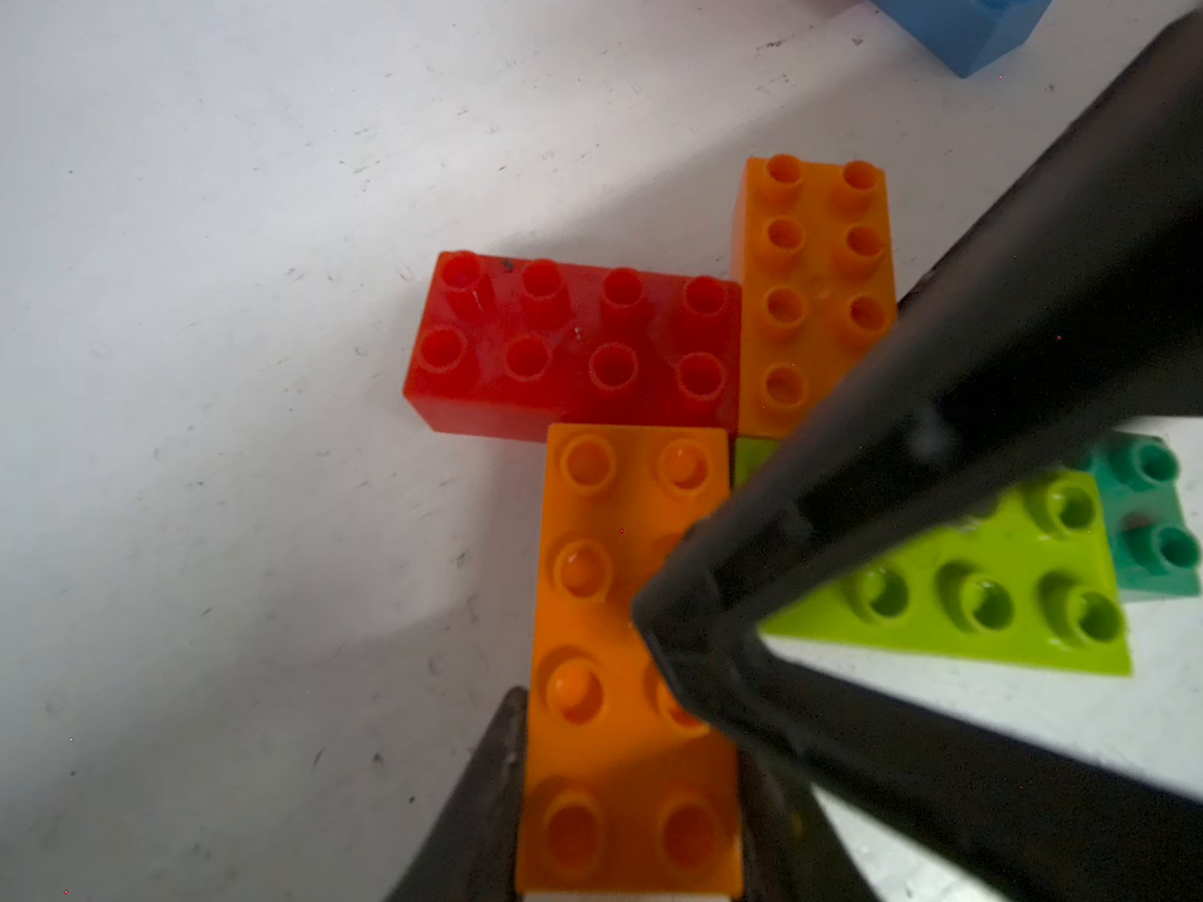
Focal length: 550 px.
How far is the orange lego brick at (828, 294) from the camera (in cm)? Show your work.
Actual size ~ 3.1 cm
Edge pixels: (742, 298), (895, 292)
Size in pixels = sqrt((895 - 742)**2 + (298 - 292)**2) = 153 px
Depth = focal length * actual size / size in pixels = 550 * 3.1 / 153 = 11.1 cm
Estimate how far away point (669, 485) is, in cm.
9.0
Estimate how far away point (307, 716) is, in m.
0.119
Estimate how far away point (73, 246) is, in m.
0.165
